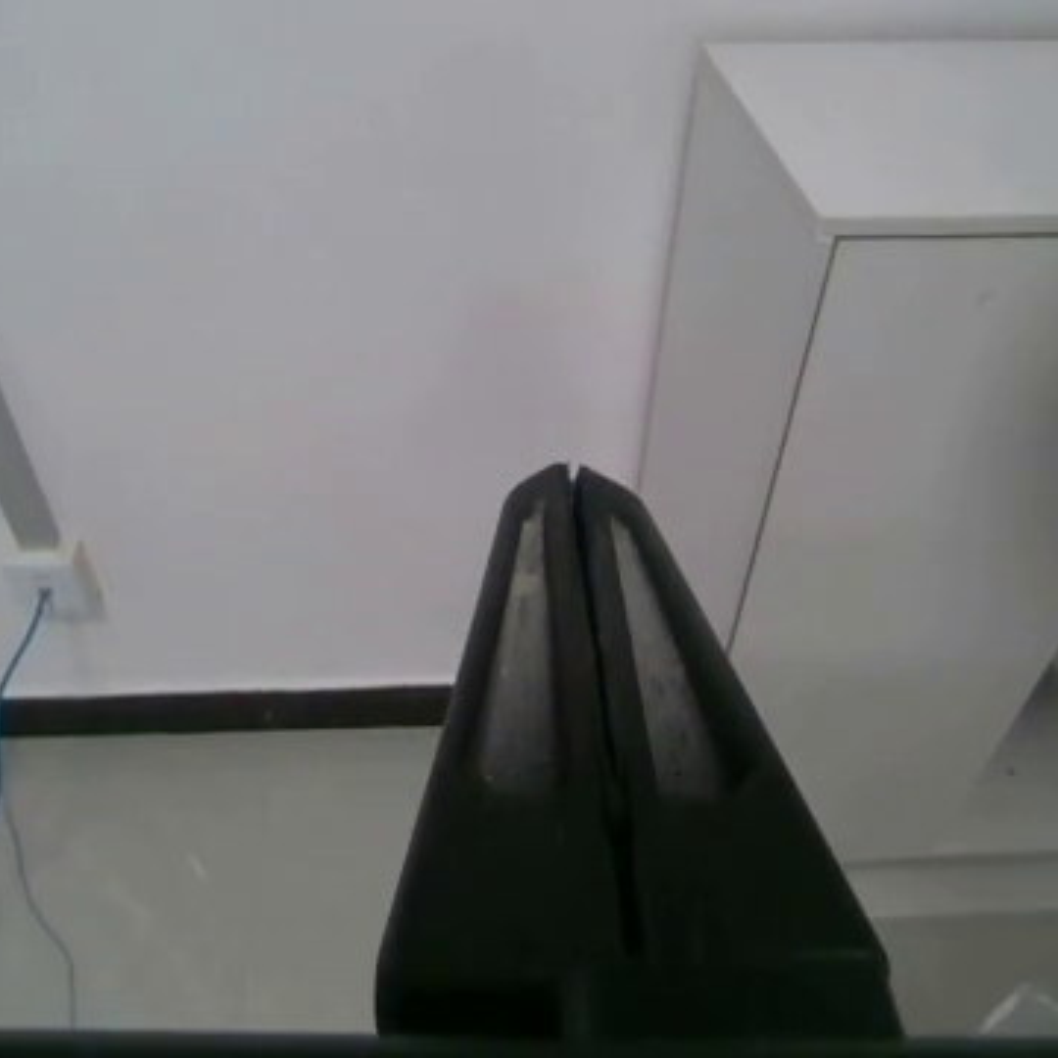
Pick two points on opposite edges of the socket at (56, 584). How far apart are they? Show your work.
Real span ≈ 7.7 cm
Edge pixels: (14, 593), (95, 577)
Span in the image = sqrt((95 - 14)^2 + (593 - 577)^2) = 83 px
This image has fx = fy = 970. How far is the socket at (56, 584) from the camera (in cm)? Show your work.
Distance from the camera = focal length * real span / span in the image = 970 * 7.7 / 83 = 90.0 cm
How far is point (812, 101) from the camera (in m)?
0.544
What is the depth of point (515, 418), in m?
0.848
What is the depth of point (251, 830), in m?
1.048
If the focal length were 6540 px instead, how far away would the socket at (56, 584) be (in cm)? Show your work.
Distance from the camera = focal length * real span / span in the image = 6540 * 7.7 / 83 = 606.7 cm
